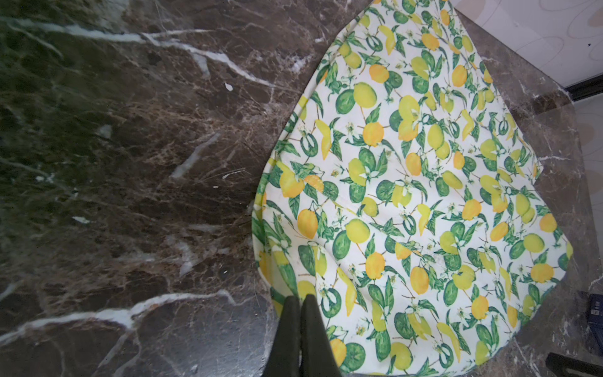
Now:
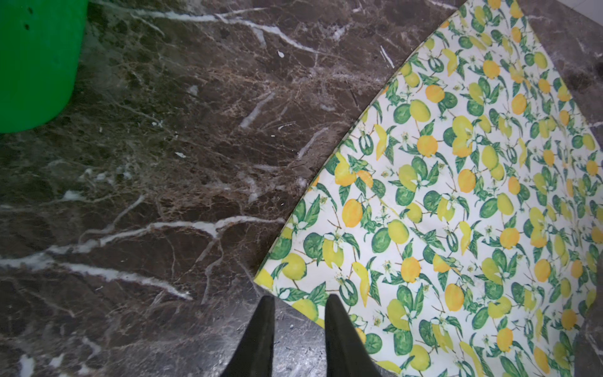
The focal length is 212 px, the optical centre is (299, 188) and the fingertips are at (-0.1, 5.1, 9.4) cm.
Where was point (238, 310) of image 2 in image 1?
out of view
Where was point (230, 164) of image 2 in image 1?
[155, 226]
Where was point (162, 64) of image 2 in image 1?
[58, 96]
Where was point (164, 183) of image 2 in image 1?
[53, 261]
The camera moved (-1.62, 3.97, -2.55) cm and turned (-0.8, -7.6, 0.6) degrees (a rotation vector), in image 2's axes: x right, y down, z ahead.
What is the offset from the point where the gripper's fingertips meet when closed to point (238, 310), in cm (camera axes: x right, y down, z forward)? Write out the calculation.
Match in image 1: out of view, so can't triangulate
Depth ≈ 15.9 cm
Right of the camera ≈ -4.6 cm
Down from the camera ≈ 8.5 cm
From the fingertips = (right, down, depth) - fingertips = (-4.6, 8.5, 15.9) - (-0.1, 5.1, 9.4) = (-4.5, 3.4, 6.5) cm
Between the fingers? no
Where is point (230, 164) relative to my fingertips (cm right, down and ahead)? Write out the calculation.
Match in image 1: (155, 226)
Lens distortion: small
With the camera's turn undone = (155, 226) rotated by (0.8, 7.6, -0.6) degrees = (194, 221)
Disparity in y = 221 - 164 = 57 px
Pixels from centre = 221 - 188 = 33 px
Depth = (focal length * move down - pixels from centre * move ahead) / disparity = (212 * 3.97 - 33 * (-2.55)) / 57 = (841.64 - (-84.15)) / 57 = 925.79 / 57 = 16.2 cm
Right of the camera = (x - centre x) * depth / focal length = (230 - 299) * 16.2 / 212 = -5.3 cm
Down from the camera = (y - centre y) * depth / focal length = (164 - 188) * 16.2 / 212 = -1.8 cm
From the fingertips = (right, down, depth) - fingertips = (-5.3, -1.8, 16.2) - (-0.1, 5.1, 9.4) = (-5.2, -6.9, 6.8) cm
Between the fingers? no
